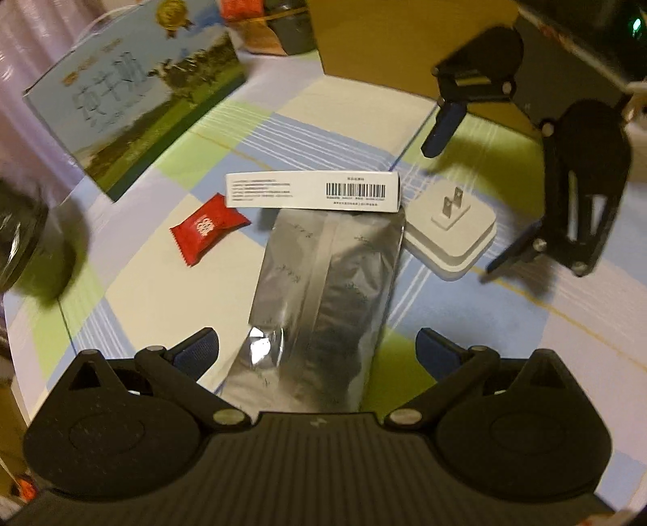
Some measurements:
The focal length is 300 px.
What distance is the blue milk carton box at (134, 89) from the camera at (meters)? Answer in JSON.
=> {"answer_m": 0.270}
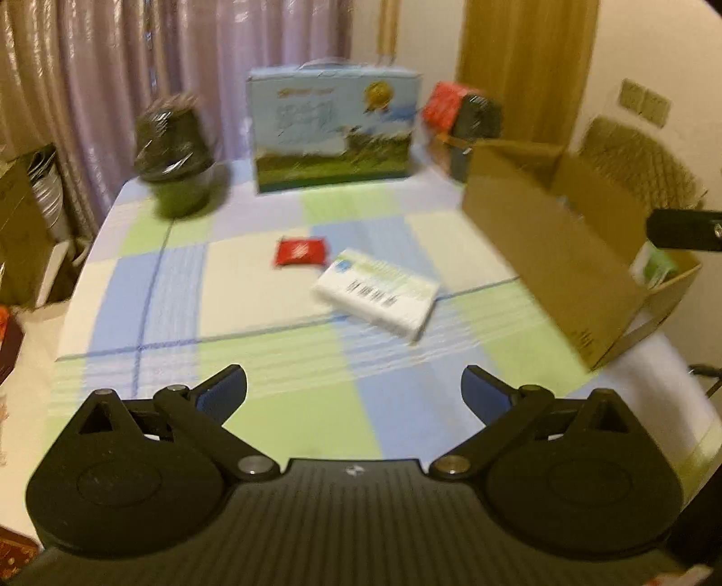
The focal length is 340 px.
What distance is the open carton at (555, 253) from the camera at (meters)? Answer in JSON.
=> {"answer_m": 0.346}
